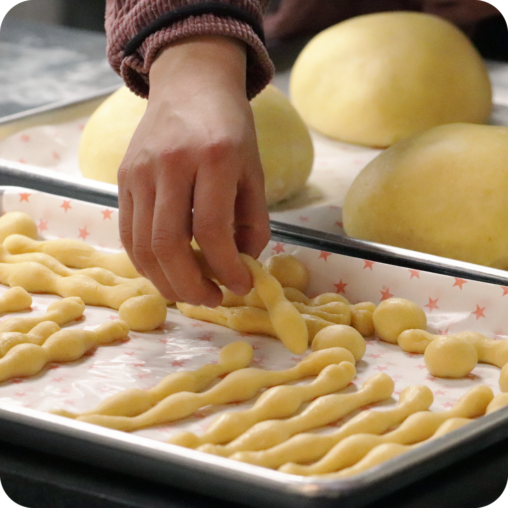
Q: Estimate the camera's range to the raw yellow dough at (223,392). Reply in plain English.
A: From where the picture was taken, the raw yellow dough at (223,392) is about 62.3 cm away.
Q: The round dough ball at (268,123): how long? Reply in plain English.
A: In the real world, the longest dimension of the round dough ball at (268,123) is about 17.5 cm.
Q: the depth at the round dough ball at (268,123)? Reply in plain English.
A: The round dough ball at (268,123) has a depth from the camera of 88.9 cm.
